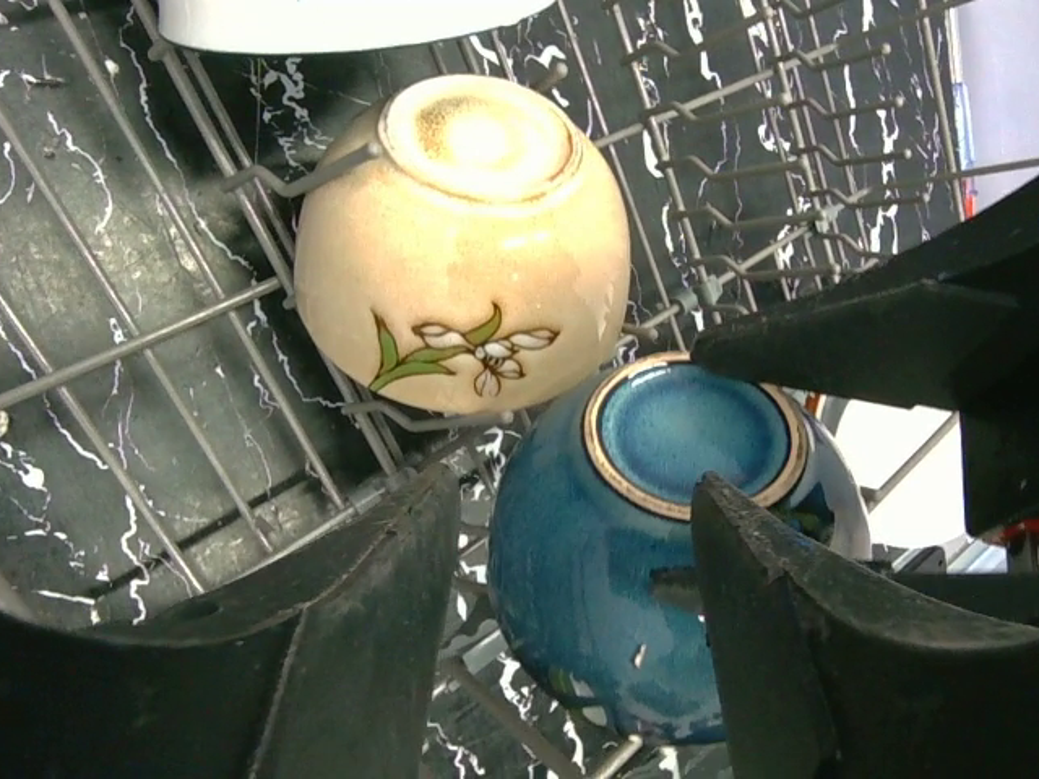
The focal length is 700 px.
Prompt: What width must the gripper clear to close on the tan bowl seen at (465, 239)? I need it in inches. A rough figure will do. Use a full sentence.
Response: The width of the tan bowl seen at (465, 239) is 4 inches.

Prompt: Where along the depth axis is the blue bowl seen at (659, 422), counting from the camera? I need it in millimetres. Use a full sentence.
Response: The blue bowl seen at (659, 422) is at a depth of 192 millimetres.

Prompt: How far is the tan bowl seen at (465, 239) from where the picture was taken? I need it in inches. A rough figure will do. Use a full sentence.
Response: Measured from the camera, the tan bowl seen at (465, 239) is 7 inches away.

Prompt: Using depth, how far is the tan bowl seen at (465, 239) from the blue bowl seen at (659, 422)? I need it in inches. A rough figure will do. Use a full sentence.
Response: The tan bowl seen at (465, 239) and the blue bowl seen at (659, 422) sit about 3 inches from each other.

